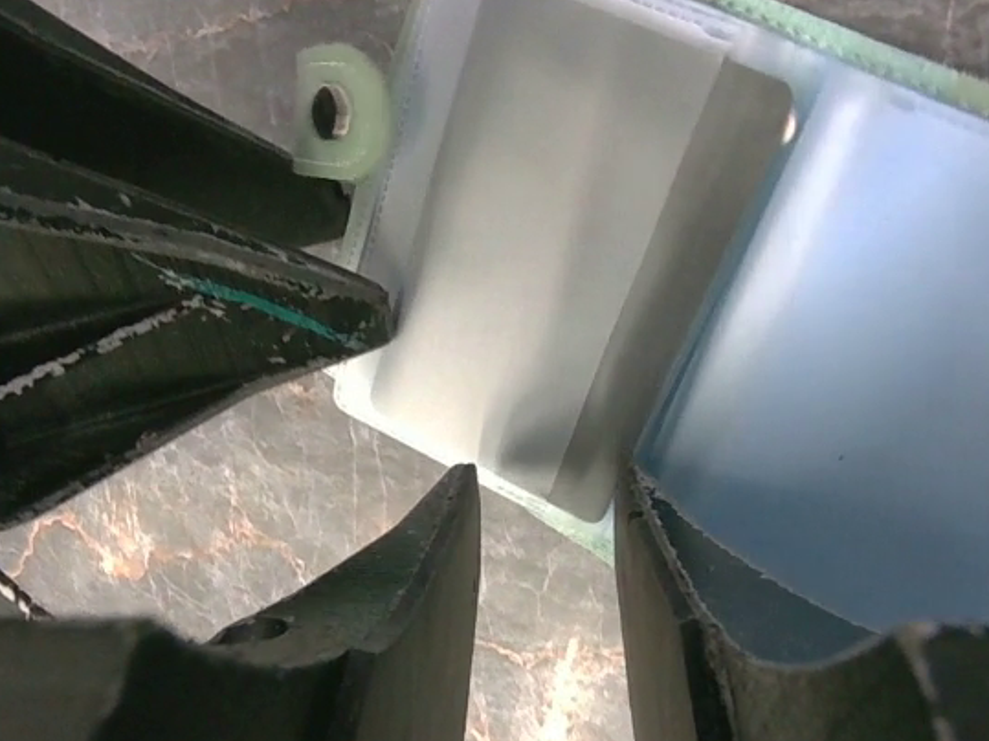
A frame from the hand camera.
How wide should I open the fingers to get around the small green strap? Tell me briefly. Looks like 0.018 metres.
How far does the sage-green folding card holder lie from the point of view of this shot? Tell me briefly. That's 0.118 metres.
Estimate how far from the lens the small green strap is. Tell me briefly. Maybe 0.148 metres.
